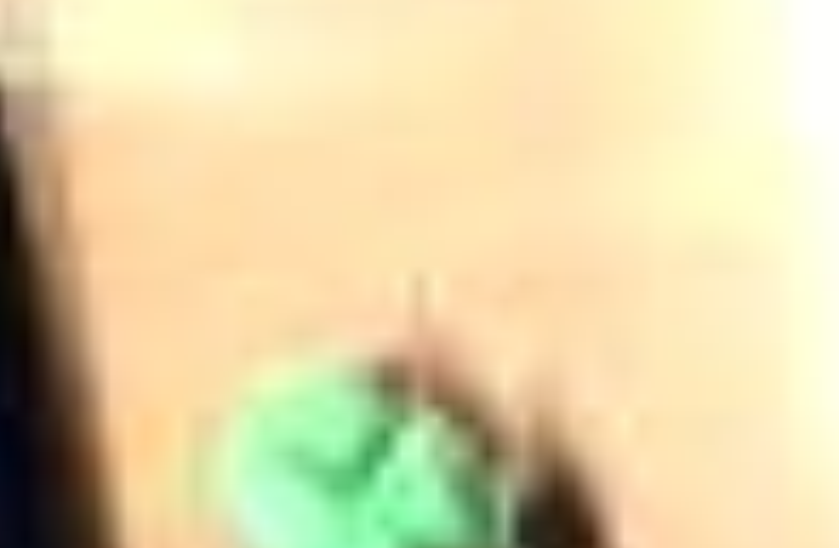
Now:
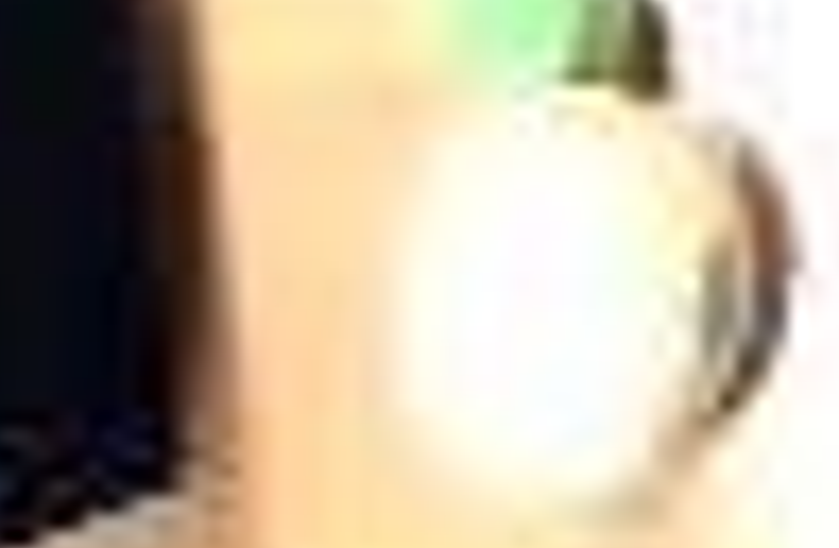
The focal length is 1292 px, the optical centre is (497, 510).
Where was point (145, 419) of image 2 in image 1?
out of view
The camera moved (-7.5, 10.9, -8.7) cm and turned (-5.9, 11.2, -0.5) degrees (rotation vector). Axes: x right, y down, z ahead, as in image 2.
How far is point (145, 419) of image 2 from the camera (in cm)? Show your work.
In image 1: out of view, so can't triangulate
Depth by eye ~ 43.2 cm
